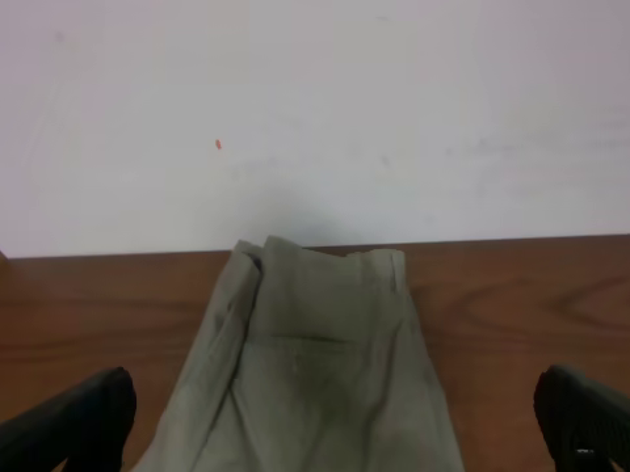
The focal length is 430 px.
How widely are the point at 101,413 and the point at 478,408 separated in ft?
1.305

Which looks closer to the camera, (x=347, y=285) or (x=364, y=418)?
(x=364, y=418)

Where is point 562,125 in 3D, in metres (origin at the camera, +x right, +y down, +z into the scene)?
(0.251, -0.113, 0.418)

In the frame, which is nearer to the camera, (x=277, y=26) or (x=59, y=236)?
(x=277, y=26)

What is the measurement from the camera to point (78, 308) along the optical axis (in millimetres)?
544

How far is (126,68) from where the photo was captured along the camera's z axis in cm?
40.7

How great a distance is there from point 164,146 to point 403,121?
10.07 inches

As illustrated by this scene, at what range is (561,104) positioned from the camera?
0.403 meters

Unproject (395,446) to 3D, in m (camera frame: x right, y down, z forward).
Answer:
(0.068, 0.176, 0.351)

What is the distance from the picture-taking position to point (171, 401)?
0.367 meters

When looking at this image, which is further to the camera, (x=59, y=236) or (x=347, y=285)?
(x=59, y=236)

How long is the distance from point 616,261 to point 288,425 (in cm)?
43.1

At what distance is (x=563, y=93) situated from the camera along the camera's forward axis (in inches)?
15.54

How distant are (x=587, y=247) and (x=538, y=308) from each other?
0.407ft

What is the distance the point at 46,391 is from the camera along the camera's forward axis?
0.471m

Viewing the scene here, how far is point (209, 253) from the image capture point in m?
0.583

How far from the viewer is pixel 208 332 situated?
38.8 cm

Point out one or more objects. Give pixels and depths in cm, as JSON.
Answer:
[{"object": "shorts", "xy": [322, 367], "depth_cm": 40.8}, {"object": "white wall", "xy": [334, 118], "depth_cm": 43.1}]
